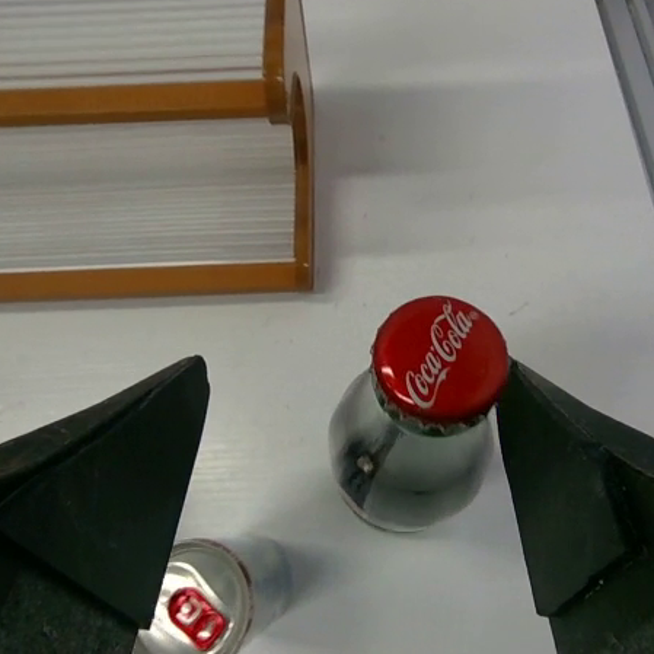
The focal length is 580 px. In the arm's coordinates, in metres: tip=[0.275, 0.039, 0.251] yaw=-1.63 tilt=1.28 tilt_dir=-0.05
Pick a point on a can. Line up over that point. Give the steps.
Can: at (226, 589)
Going straight down, the gripper lands at: (373, 477)
Offset right in the image ~ -0.056 m
Offset up in the image ~ -0.058 m
Image right, in the arm's axes = (cos(yaw), sin(yaw)) = (cos(-1.63), sin(-1.63)) = (-0.059, -0.998)
Image up, in the arm's axes = (-sin(yaw), cos(yaw)) = (0.998, -0.059)
Move = offset right * image right + offset up * image up = -0.056 * (-0.059, -0.998) + (-0.058) * (0.998, -0.059) = (-0.055, 0.059) m
Goal = tip + move = (0.275, 0.039) + (-0.055, 0.059) = (0.220, 0.098) m
Length of the move = sqrt((-0.055)**2 + 0.059**2) = 0.081 m
Lined up before moving (within 0.02 m)? 0.081 >= 0.02, so no
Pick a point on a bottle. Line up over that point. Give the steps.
Bottle: at (446, 391)
Going straight down, the gripper lands at: (373, 477)
Offset right in the image ~ 0.021 m
Offset up in the image ~ -0.015 m, ignoring height (the point only appears above the landing spot because of the viewpoint)
Image right, in the arm's axes = (cos(yaw), sin(yaw)) = (cos(-1.63), sin(-1.63)) = (-0.059, -0.998)
Image up, in the arm's axes = (-sin(yaw), cos(yaw)) = (0.998, -0.059)
Move = offset right * image right + offset up * image up = 0.021 * (-0.059, -0.998) + (-0.015) * (0.998, -0.059) = (-0.016, -0.020) m
Goal = tip + move = (0.275, 0.039) + (-0.016, -0.020) = (0.259, 0.019) m
Length of the move = sqrt((-0.016)**2 + (-0.020)**2) = 0.026 m
Lined up before moving (within 0.02 m)? 0.026 >= 0.02, so no
